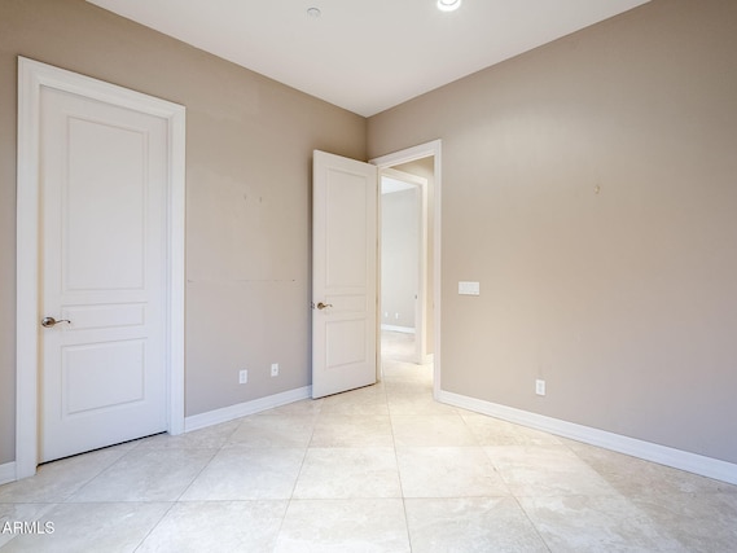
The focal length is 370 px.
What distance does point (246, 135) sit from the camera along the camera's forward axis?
3.20 metres

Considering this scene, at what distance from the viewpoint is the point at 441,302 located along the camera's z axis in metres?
3.51

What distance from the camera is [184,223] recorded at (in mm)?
2835

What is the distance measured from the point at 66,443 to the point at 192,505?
1158mm

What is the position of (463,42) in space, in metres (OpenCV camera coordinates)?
(0.71, -1.76, 2.79)

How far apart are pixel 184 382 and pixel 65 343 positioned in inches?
31.2

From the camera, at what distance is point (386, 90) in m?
3.55

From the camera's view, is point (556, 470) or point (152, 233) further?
point (152, 233)

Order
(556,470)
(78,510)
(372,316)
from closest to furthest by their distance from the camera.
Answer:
1. (78,510)
2. (556,470)
3. (372,316)

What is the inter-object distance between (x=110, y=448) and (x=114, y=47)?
8.91 ft

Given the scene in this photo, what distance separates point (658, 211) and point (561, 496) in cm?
181

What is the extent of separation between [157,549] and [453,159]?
3.33m

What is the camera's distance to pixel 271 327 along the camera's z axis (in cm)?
339

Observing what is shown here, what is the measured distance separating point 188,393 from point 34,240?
1416mm

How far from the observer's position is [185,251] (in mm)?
2854

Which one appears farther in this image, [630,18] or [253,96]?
[253,96]

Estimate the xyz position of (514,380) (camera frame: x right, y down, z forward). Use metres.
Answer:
(1.20, 0.85, 3.02)

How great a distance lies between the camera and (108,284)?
8.48 feet

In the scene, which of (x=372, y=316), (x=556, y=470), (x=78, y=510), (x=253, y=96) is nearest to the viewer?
(x=78, y=510)

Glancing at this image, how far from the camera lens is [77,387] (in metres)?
2.47

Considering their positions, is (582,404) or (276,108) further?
(276,108)

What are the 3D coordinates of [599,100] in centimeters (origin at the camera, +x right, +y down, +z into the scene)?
(162, -123, 258)

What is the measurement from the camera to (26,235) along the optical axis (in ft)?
7.28
